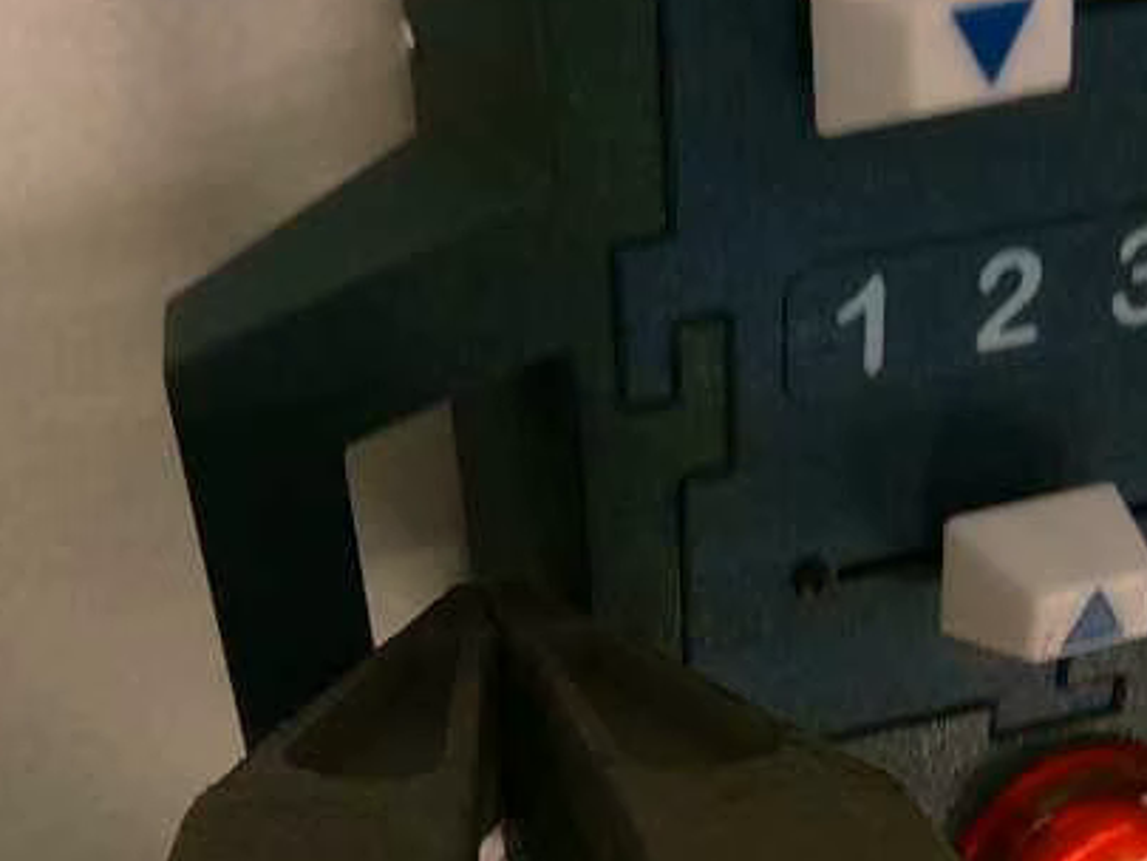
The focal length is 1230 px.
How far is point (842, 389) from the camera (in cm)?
11.6
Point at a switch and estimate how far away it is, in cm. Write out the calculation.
Position in the image: (1049, 559)
Opposite edges: (1028, 499), (1063, 654)
Apparent size = sqrt((1063 - 1028)**2 + (654 - 499)**2) = 159 px
True size ~ 1.6 cm
Depth = focal length * true size / apparent size = 1230 * 1.6 / 159 = 12.4 cm
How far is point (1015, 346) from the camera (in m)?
0.12
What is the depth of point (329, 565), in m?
0.11
